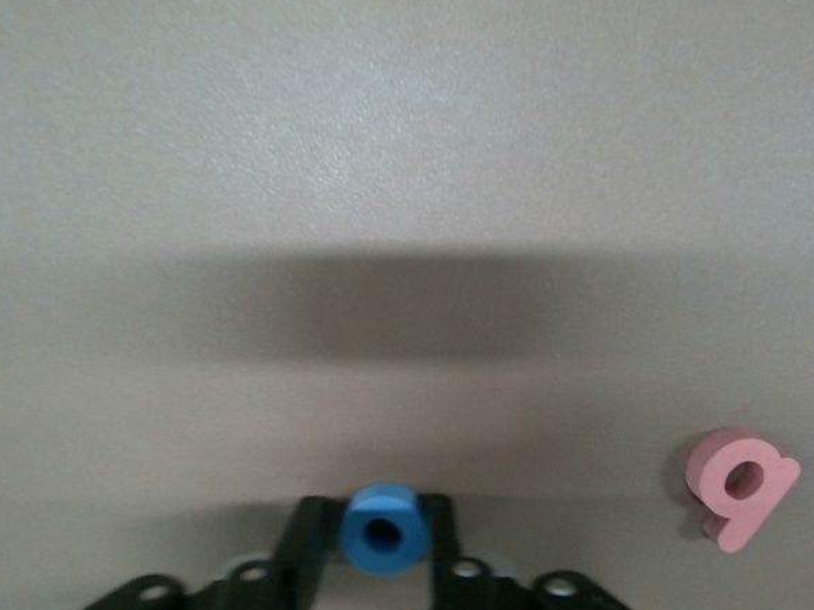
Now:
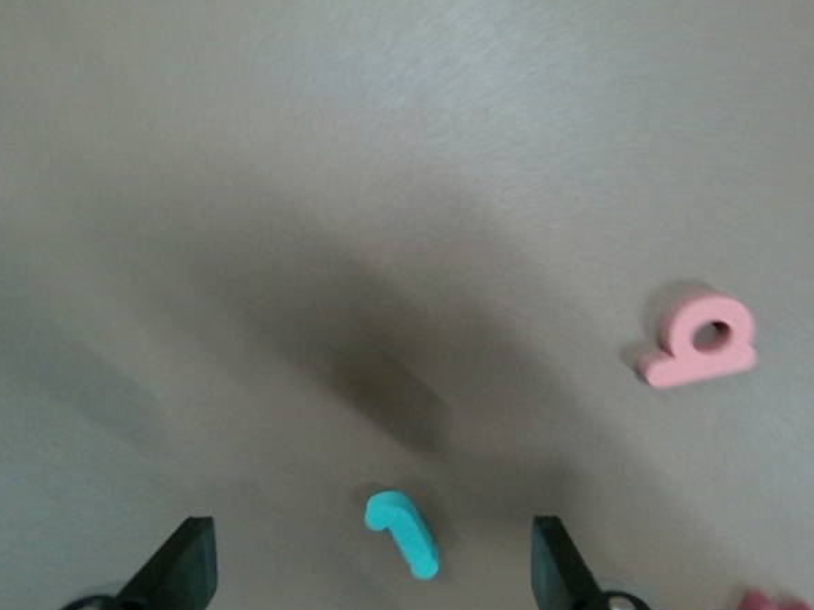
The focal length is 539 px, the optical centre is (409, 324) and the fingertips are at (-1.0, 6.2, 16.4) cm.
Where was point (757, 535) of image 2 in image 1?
out of view
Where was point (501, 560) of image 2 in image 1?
out of view
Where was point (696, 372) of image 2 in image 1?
[753, 523]
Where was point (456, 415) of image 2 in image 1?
out of view
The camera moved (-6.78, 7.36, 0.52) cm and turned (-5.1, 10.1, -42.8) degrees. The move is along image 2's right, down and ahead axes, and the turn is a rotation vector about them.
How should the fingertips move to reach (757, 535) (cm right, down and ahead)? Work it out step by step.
Match in image 1: out of view, so can't triangulate
Depth ~ 18.5 cm
Right of the camera ~ 12.1 cm
Down from the camera ~ 7.3 cm
Offset = (right, down, depth) - fingertips = (12.1, 7.3, 18.5) - (-1.0, 6.2, 16.4) = (13.1, 1.1, 2.1) cm
Would the fingertips close on that exact spot? no
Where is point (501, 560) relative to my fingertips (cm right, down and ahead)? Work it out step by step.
Match in image 1: out of view, so can't triangulate
Depth ~ 18.9 cm
Right of the camera = (x - centre x) * depth / focal length = (501 - 409) * 18.9 / 539 = 3.2 cm
Down from the camera = (y - centre y) * depth / focal length = (560 - 324) * 18.9 / 539 = 8.3 cm
Offset = (right, down, depth) - fingertips = (3.2, 8.3, 18.9) - (-1.0, 6.2, 16.4) = (4.2, 2.1, 2.5) cm
Would the fingertips close on that exact spot? no
